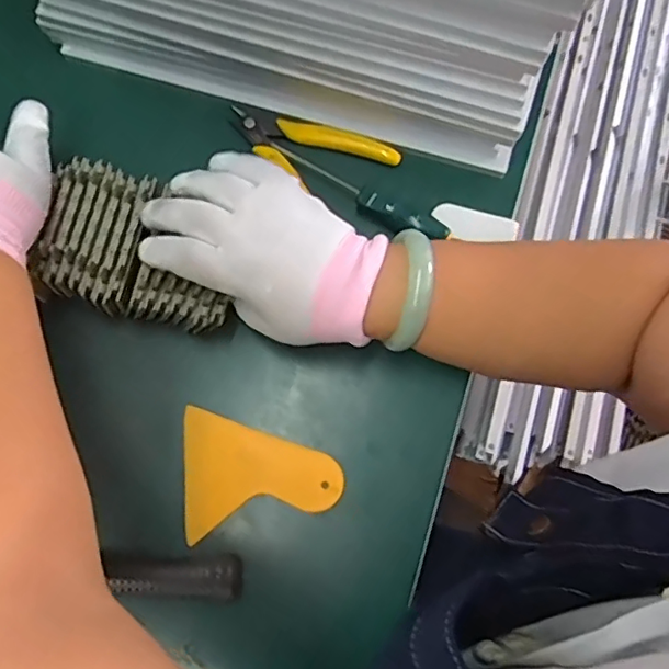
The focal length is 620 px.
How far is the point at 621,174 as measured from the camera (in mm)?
641

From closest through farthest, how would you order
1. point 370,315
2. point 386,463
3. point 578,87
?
point 370,315
point 386,463
point 578,87

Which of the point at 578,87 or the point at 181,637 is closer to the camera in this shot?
the point at 181,637

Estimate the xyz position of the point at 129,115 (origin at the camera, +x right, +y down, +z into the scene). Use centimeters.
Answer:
(-14.9, -15.9, 45.3)

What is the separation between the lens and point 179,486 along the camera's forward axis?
1.323 feet

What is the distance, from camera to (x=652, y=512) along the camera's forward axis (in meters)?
0.257

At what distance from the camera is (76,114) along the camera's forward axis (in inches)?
17.86

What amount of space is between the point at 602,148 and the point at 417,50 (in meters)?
0.347

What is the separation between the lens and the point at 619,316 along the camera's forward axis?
364 millimetres

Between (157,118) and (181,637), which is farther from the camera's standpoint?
(157,118)

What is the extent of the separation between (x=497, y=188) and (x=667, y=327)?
156mm

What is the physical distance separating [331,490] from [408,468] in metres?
0.052

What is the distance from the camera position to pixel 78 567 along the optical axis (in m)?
0.239

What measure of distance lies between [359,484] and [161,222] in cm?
20.4

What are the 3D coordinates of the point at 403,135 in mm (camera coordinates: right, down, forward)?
(49, -142, 445)

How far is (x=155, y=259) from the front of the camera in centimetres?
36.5

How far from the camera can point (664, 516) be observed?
0.253 metres

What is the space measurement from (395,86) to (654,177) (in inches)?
15.15

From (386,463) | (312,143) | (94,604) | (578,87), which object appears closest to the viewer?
(94,604)

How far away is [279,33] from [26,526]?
31.7 cm

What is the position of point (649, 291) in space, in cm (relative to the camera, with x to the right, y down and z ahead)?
(18.4, -2.5, 36.2)

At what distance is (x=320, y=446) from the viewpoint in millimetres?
406

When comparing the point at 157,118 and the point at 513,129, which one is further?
the point at 157,118
